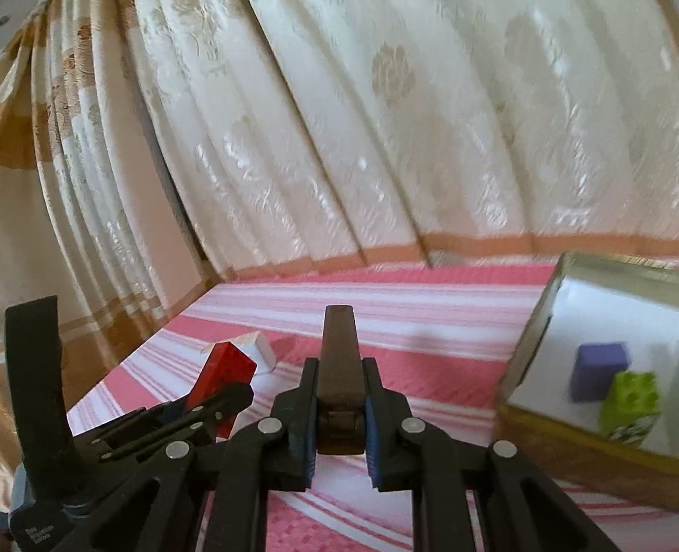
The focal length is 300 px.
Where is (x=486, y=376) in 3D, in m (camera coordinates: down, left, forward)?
(0.079, -0.118, 0.212)

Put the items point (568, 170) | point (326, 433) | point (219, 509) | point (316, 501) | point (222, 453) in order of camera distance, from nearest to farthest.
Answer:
point (219, 509) < point (222, 453) < point (326, 433) < point (316, 501) < point (568, 170)

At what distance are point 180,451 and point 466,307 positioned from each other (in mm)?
300

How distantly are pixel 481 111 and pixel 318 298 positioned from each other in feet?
1.074

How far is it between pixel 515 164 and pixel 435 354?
23.9 centimetres

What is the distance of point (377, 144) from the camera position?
0.369 m

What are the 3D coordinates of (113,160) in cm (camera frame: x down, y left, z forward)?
(-23.7, 45.0, 44.9)

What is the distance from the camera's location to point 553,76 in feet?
0.674

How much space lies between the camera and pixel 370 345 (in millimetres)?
301

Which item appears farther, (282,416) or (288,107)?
(288,107)

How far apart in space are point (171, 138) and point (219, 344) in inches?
20.25

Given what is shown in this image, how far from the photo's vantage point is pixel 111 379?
0.405 metres

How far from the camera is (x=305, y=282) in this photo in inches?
19.81

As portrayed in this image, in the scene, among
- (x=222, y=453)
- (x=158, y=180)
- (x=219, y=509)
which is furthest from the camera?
(x=158, y=180)

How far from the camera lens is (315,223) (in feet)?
1.501

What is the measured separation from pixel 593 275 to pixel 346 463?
0.920 feet

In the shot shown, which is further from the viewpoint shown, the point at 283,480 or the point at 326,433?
the point at 326,433

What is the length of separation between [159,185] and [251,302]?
34.2 cm

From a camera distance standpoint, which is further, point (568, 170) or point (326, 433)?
point (568, 170)

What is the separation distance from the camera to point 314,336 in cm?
34.8

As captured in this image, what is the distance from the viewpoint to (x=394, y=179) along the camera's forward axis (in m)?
0.386

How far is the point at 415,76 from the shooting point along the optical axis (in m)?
0.281

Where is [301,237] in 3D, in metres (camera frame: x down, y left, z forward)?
(-0.063, 0.063, 0.499)
